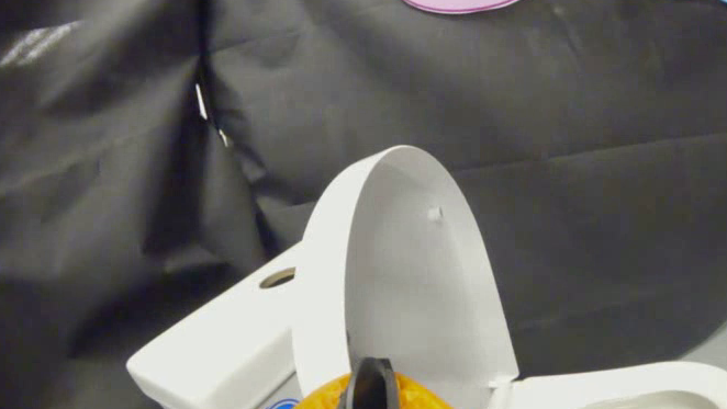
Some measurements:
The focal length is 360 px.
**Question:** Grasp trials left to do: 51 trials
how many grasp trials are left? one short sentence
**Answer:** There are 51 trials left.

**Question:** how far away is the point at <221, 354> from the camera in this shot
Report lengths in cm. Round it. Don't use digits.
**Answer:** twenty centimetres

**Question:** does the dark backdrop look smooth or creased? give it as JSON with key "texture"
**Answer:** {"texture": "creased"}

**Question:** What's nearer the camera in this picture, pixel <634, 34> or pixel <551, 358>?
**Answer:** pixel <634, 34>

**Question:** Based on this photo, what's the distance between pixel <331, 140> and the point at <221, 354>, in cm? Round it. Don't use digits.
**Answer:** forty-nine centimetres

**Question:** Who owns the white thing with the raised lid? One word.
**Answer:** Unknown

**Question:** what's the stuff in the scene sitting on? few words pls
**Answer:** Creased black sheet

